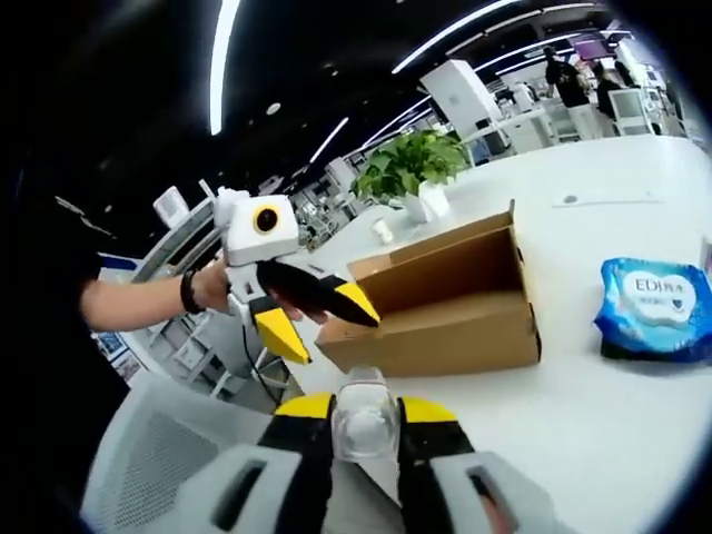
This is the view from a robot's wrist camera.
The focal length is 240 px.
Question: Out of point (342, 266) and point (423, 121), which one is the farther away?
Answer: point (423, 121)

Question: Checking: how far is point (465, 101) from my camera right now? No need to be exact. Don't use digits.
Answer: three hundred fifty-one centimetres

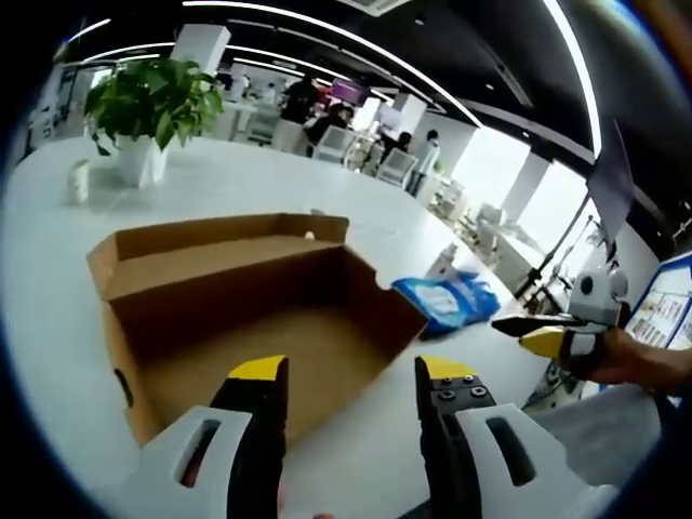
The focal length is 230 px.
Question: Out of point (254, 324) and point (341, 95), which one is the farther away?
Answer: point (341, 95)

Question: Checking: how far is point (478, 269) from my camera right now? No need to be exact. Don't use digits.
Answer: seventy-four centimetres

